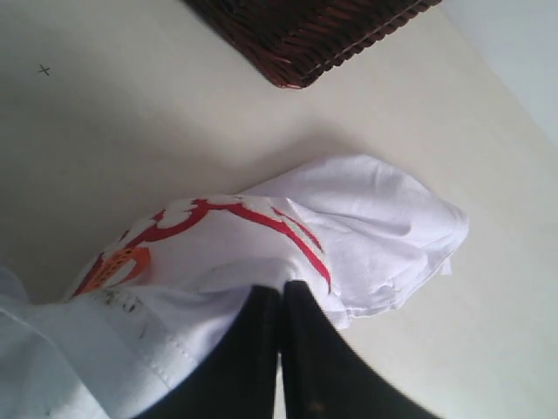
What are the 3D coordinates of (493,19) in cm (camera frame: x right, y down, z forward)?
(25.9, -20.7, 52.1)

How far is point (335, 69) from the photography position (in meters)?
0.472

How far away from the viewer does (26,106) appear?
1.139 ft

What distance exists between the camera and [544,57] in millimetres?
518

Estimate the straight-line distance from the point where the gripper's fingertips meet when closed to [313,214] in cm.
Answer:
28.1

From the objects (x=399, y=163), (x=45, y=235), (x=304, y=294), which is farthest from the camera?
(x=399, y=163)

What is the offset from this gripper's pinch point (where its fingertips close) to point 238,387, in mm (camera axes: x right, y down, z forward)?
(-8, -3, -51)

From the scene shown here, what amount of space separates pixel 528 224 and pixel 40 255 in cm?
57.6

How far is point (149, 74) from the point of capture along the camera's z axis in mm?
389

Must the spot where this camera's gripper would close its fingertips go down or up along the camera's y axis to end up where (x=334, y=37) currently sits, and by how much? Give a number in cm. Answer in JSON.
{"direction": "up", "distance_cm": 16.0}

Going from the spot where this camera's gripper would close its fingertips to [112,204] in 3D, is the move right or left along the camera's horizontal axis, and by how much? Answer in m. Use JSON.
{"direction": "left", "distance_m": 0.143}

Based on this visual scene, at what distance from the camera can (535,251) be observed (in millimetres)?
583

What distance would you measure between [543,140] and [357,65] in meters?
0.314

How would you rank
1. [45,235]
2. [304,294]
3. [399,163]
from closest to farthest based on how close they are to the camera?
[304,294], [45,235], [399,163]

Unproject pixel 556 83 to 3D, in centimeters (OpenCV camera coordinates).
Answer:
(34.5, -13.5, 53.5)

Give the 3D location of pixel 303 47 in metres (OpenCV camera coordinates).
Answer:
(0.023, -0.127, 0.377)

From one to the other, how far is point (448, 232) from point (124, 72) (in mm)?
366

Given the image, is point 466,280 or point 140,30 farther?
point 466,280

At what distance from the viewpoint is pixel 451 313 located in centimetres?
51.7

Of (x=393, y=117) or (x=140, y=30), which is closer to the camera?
(x=140, y=30)

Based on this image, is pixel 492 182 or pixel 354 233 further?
pixel 492 182

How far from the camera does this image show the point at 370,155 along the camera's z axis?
0.484 meters

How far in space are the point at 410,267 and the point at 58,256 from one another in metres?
0.329

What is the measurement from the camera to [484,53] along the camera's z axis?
1.843 feet

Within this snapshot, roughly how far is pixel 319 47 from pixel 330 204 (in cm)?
14.2

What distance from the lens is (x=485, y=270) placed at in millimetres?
544

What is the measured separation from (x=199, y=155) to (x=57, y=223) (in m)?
0.131
